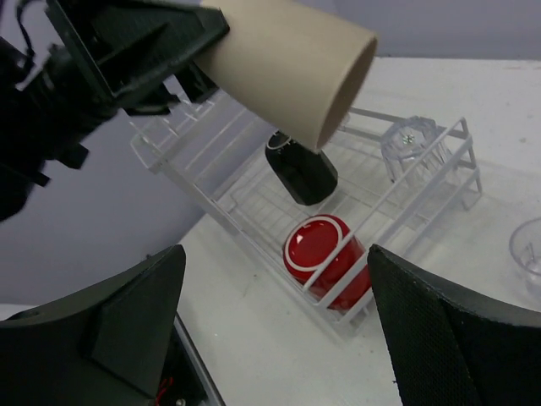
**what is distance of the black cup near (303, 172) to the camera**
Approx. 0.481 meters.

**From where this photo was taken, how far away is the point at (527, 57)?**
Approx. 0.555 meters.

**Tell me the distance from the camera to the point at (214, 28).**
Approx. 0.191 meters.

**Tell me how far into the scene the point at (272, 51) sits, measured from the camera.**
Approx. 0.180 meters.

**In this image, which is closer: the point at (80, 302) or the point at (296, 364)?**
The point at (80, 302).

**Which of these two is further from the camera: the point at (386, 67), the point at (523, 318)?**
The point at (386, 67).

**how far away is the point at (386, 67) from the black cup near (303, 172)**
Approx. 0.406 meters.

